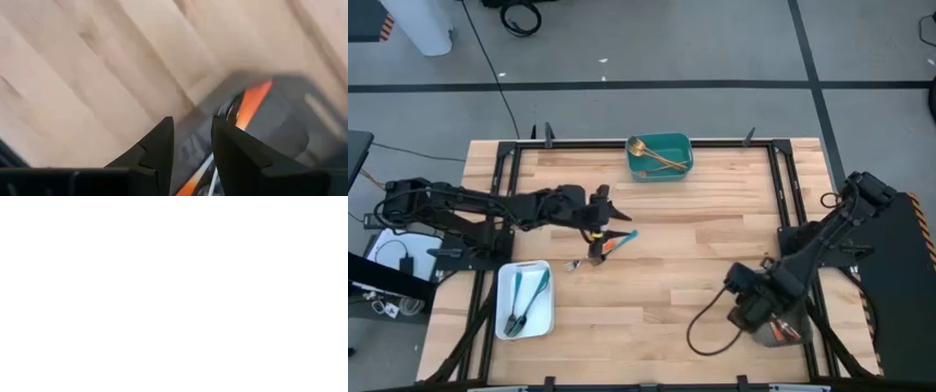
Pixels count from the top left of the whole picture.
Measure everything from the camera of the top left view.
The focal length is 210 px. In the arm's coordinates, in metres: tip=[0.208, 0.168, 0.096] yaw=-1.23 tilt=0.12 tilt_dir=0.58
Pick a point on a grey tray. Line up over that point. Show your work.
Grey tray: pixel (287, 119)
Where the gripper would land: (188, 79)
Offset right in the image ≈ 0.109 m
Offset up in the image ≈ -0.045 m
Image right, in the arm's axes = (cos(yaw), sin(yaw)) = (cos(-1.23), sin(-1.23)) = (0.334, -0.942)
Image up, in the arm's axes = (-sin(yaw), cos(yaw)) = (0.942, 0.334)
Move = offset right * image right + offset up * image up = 0.109 * (0.334, -0.942) + (-0.045) * (0.942, 0.334) = (-0.006, -0.118) m
Goal = tip + move = (0.208, 0.168) + (-0.006, -0.118) = (0.202, 0.050) m
Length of the move = sqrt((-0.006)^2 + (-0.118)^2) = 0.118 m
Lined up to begin with (within 0.02 m)? 0.118 >= 0.02, so no
